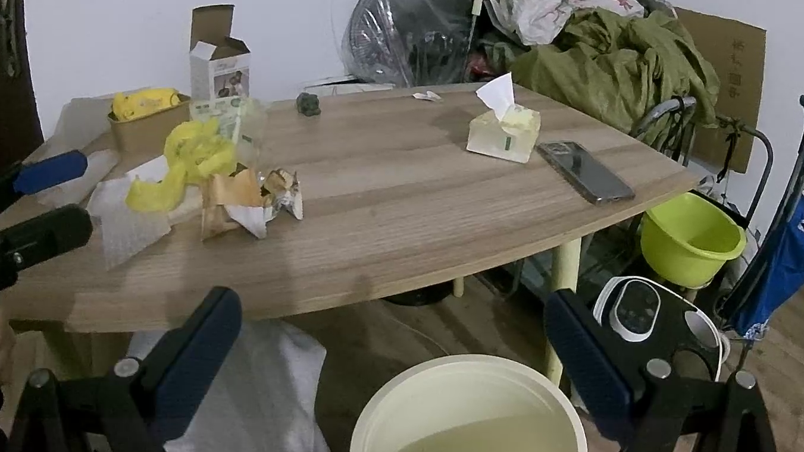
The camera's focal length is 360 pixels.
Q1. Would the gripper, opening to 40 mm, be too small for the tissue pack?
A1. yes

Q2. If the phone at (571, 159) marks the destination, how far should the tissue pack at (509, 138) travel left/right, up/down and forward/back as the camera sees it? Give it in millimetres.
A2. 95 mm right, 28 mm down, 6 mm back

